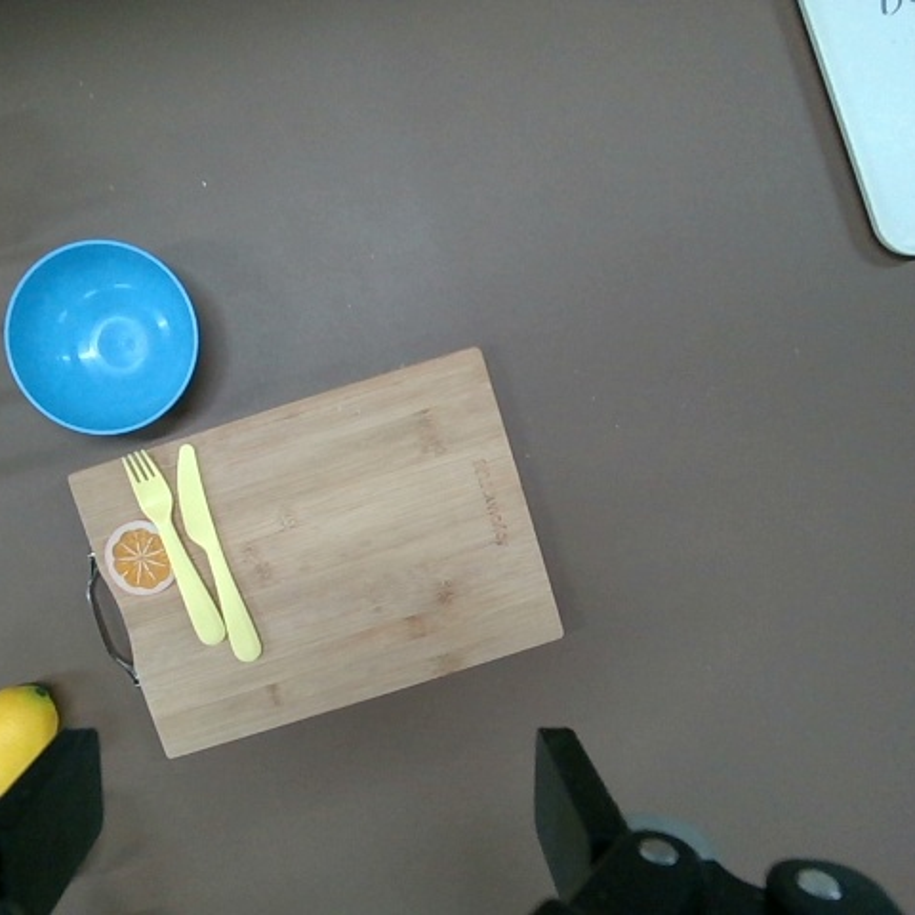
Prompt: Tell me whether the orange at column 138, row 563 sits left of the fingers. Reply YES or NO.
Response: YES

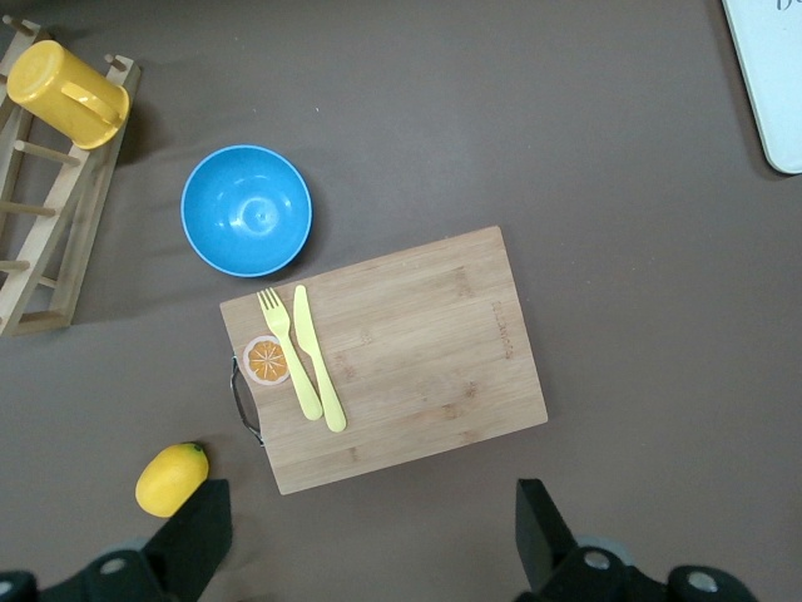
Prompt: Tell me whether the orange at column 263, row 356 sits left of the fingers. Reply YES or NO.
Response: YES

